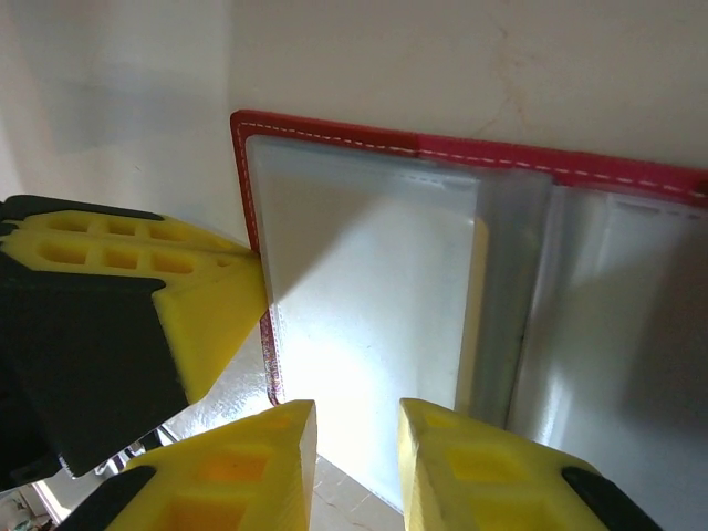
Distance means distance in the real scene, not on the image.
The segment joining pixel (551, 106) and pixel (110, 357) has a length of 0.103 m.
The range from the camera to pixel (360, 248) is 0.101 m.
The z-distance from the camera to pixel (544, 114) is 0.068 m.
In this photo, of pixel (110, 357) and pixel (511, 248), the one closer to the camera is pixel (511, 248).
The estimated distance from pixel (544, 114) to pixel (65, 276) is 0.098 m.
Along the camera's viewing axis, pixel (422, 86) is 0.080 m out.
